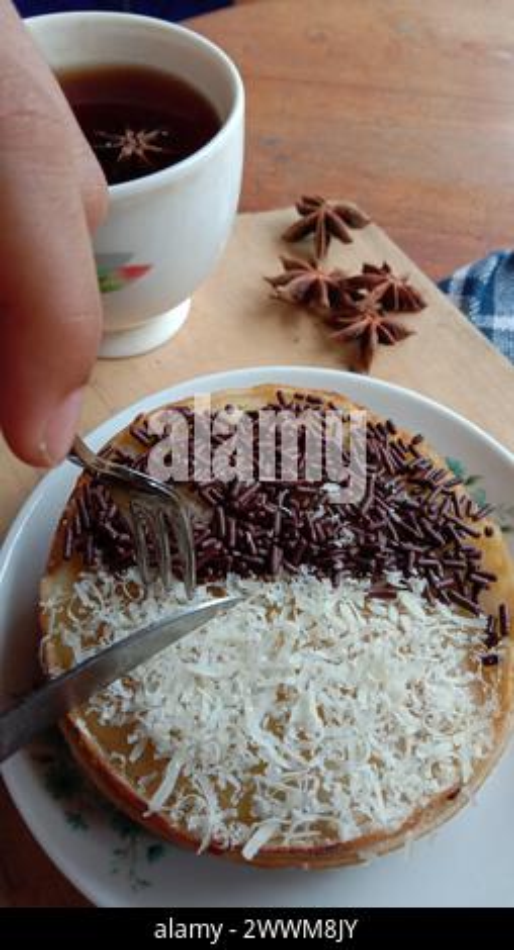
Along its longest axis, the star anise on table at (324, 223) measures 3.1 cm.
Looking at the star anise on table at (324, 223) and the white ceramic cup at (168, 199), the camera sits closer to the white ceramic cup.
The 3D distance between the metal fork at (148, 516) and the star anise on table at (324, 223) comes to 18.2 cm.
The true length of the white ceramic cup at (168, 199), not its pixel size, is 9.9 cm.
